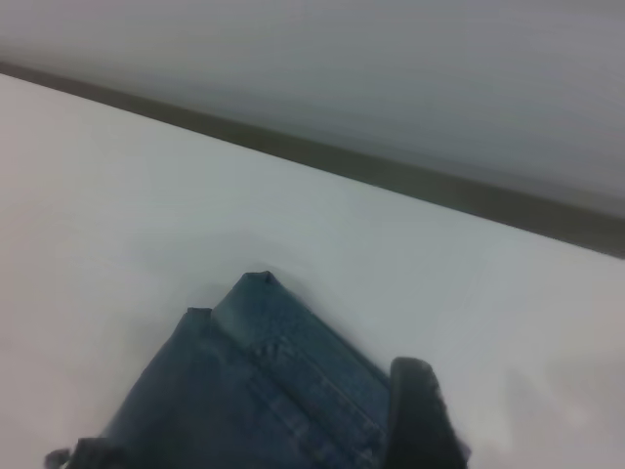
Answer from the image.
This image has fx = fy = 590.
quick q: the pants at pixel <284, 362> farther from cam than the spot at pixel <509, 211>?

Nope.

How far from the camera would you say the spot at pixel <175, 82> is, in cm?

In this image, the depth of the spot at pixel <175, 82> is roughly 60.2 cm.

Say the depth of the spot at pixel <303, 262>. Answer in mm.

The camera sees the spot at pixel <303, 262> at a depth of 481 mm.

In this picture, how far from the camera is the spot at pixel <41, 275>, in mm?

Measured from the camera, the spot at pixel <41, 275> is 541 mm away.

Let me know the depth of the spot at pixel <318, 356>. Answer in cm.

In camera coordinates, the spot at pixel <318, 356> has a depth of 44.4 cm.

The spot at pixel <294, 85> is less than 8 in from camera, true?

Nope.

